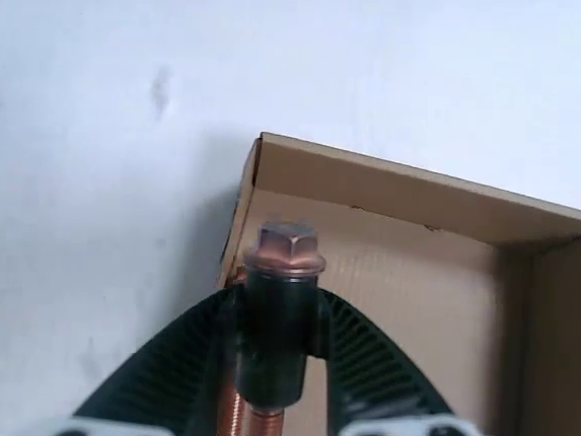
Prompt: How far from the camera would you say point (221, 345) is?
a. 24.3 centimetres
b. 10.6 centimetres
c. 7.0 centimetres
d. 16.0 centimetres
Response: b

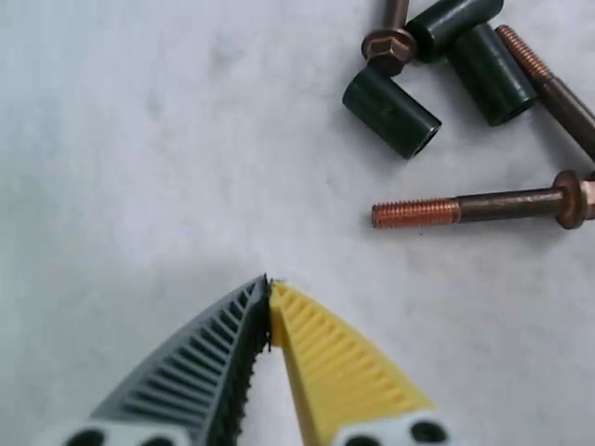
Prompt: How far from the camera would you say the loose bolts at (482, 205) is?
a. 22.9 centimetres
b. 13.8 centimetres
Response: b

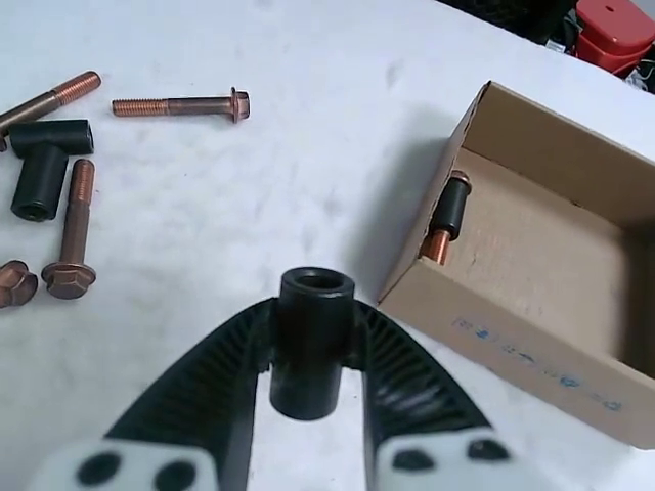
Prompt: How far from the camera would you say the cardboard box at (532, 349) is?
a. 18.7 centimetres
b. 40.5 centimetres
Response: a

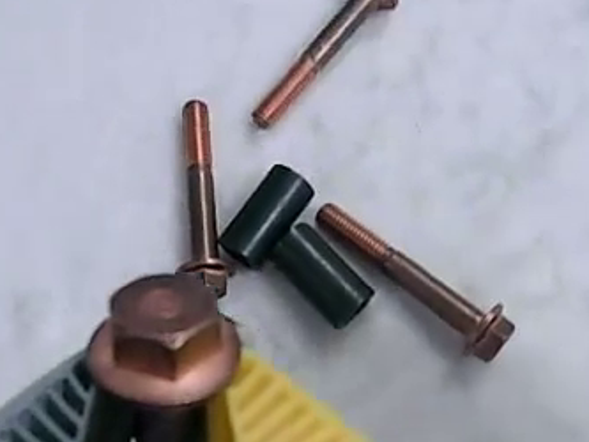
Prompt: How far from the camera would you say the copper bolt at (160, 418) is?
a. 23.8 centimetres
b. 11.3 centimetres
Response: b

